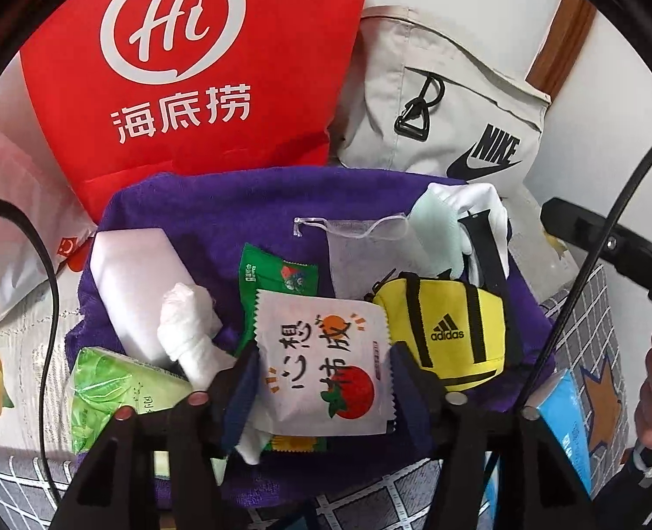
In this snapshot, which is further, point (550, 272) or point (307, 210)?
point (550, 272)

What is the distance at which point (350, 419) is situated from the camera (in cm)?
10.1

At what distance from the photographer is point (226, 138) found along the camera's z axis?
0.165 meters

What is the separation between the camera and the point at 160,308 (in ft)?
0.362

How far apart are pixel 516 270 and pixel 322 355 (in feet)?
0.655

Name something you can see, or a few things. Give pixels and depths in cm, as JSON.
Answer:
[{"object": "rolled white cloth", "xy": [187, 329], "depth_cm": 9.7}, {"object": "purple towel", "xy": [227, 219], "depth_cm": 19.1}, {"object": "white snack packet", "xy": [325, 363], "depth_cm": 10.9}, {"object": "green tissue pack", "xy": [109, 389], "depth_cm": 7.3}, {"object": "white foam block", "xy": [135, 276], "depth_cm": 11.2}]

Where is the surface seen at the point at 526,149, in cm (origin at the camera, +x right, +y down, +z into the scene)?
(26.4, -15.7, 25.7)

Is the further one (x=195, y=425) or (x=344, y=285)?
(x=344, y=285)

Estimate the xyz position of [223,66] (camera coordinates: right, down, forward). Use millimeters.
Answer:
(-60, -119, 118)

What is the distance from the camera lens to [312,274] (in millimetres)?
187

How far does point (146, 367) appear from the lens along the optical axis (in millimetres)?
89

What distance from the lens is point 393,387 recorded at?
10.5 cm

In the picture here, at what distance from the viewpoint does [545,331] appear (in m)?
0.165

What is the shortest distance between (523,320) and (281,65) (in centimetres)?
26.5

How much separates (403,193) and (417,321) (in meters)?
0.125

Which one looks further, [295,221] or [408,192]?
[408,192]

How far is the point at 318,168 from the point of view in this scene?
204mm

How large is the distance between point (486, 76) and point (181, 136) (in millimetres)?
286
